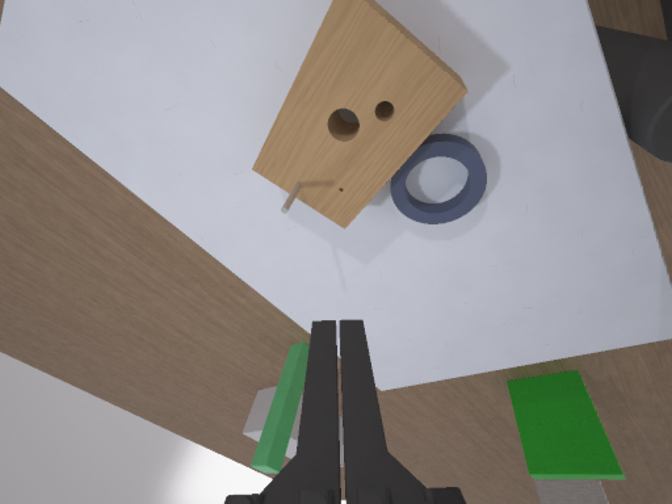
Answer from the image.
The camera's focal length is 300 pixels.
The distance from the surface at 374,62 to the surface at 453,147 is 12.7 cm.
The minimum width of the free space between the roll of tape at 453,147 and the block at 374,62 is 0.5 cm.
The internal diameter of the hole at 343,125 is 3.3 cm.
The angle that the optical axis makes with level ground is 48 deg.
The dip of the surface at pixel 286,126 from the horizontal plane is 0 deg.
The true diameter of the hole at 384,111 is 1.8 cm.
